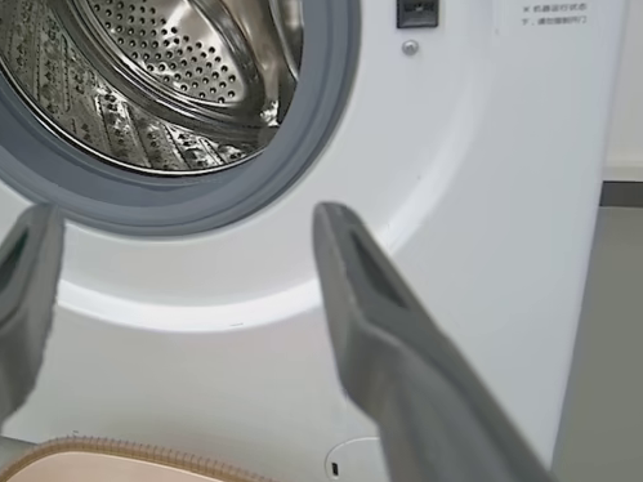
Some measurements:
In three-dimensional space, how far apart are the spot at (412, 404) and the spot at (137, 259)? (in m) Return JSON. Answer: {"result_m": 0.458}
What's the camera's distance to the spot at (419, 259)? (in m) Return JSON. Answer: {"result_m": 0.442}
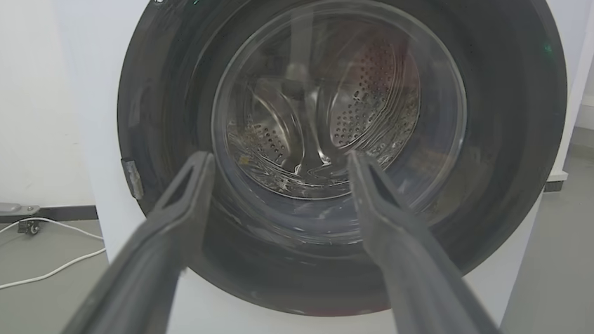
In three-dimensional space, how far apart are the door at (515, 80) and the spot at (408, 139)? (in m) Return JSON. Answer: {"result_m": 0.150}
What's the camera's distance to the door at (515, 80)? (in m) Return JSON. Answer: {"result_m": 0.364}
